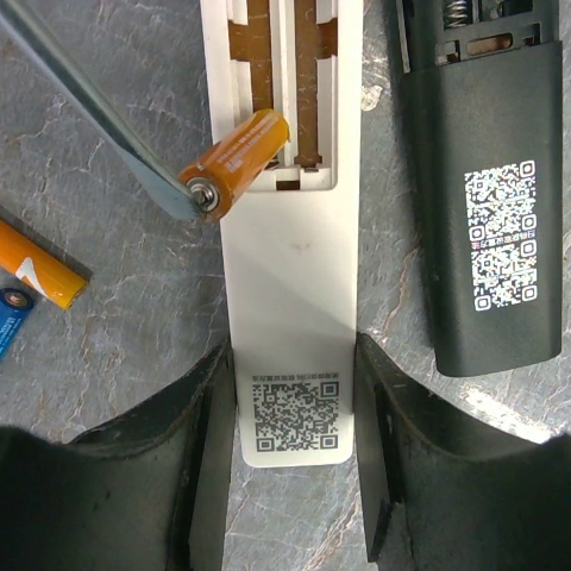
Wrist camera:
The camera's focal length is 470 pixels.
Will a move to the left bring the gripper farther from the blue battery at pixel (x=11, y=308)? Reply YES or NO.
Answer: NO
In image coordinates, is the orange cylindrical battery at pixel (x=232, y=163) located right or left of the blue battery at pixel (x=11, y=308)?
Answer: right
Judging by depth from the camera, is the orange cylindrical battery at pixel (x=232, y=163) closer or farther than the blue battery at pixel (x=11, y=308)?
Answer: closer
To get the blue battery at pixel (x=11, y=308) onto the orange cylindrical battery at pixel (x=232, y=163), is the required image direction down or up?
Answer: up
